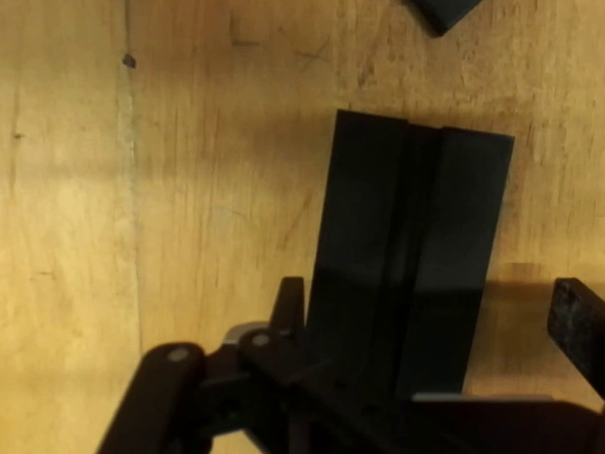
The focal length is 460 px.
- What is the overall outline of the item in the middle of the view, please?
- Roughly rectangular
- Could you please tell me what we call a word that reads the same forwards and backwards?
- A palindrome
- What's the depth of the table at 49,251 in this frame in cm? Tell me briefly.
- Approximately 18.9 centimeters.
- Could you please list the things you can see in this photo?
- There is a black grooved object on a wooden surface, part of another black object at the top edge, and dark gripper parts along the bottom and right.
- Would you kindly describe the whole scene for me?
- The camera looks down at a light brown wooden surface with visible grain and a few small marks. A black item with a channel running along its length lies near the centre, slightly tilted. Dark mechanical parts reach into the view from the bottom and the right, and a shadow falls across the lower part of the scene.
